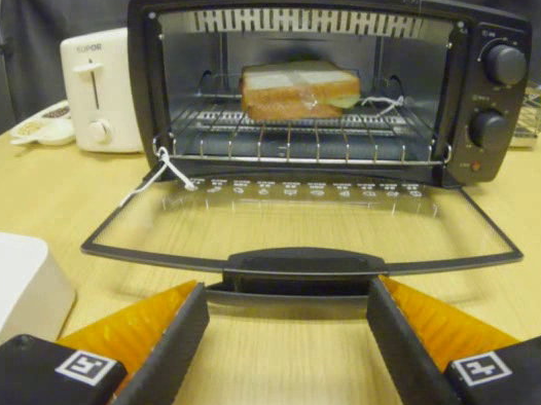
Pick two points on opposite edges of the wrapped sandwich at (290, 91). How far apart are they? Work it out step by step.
Physical span ≈ 10.3 cm
Endpoints: (242, 95), (360, 86)
Span in the image = √((360 − 242)² + (95 − 86)²) = 118 px
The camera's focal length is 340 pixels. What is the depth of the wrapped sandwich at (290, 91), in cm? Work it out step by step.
Distance = focal length × physical span / span in the image = 340 × 10.3 / 118 = 29.7 cm
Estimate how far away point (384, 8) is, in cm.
22.0
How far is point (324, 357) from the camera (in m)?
0.155
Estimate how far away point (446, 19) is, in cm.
22.3
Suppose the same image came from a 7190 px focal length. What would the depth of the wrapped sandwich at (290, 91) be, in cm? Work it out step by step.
Distance = focal length × physical span / span in the image = 7190 × 10.3 / 118 = 627.6 cm
